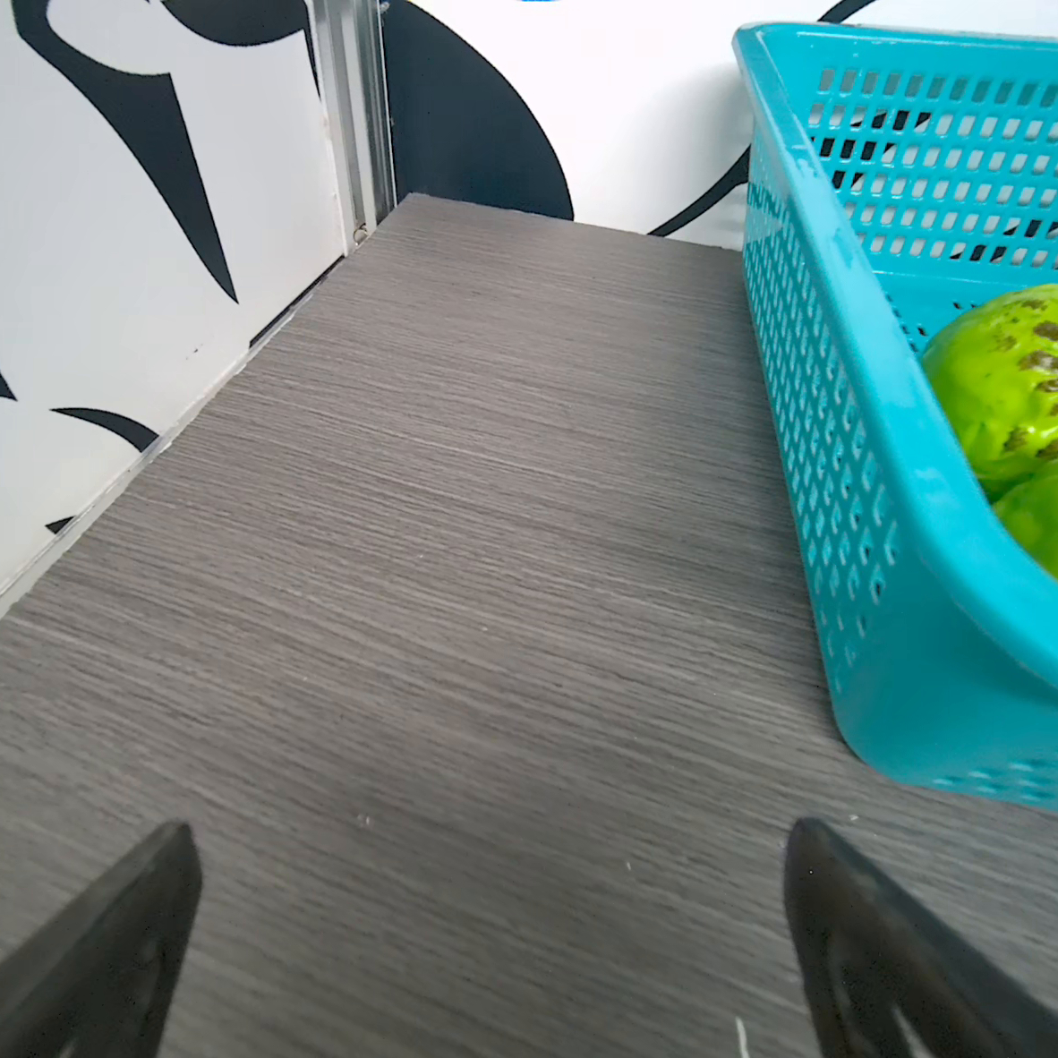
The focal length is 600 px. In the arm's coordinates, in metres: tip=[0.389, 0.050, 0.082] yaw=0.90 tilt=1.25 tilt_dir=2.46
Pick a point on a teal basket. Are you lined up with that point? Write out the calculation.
Teal basket: at (960, 169)
Where the gripper would land, going straight down: (469, 955)
Error right in the picture ~ 0.248 m
Error up in the picture ~ 0.302 m
Picture right, in the arm's axes = (cos(yaw), sin(yaw)) = (cos(0.90), sin(0.90)) = (0.622, 0.783)
Picture up, in the arm's axes = (-sin(yaw), cos(yaw)) = (-0.783, 0.622)
Move = error right * picture right + error up * picture up = 0.248 * (0.622, 0.783) + 0.302 * (-0.783, 0.622) = (-0.082, 0.382) m
New position = tip + move = (0.389, 0.050) + (-0.082, 0.382) = (0.307, 0.432) m
Length of the move = sqrt((-0.082)**2 + 0.382**2) = 0.391 m
Lined up (within 0.02 m)? 0.391 >= 0.02, so no
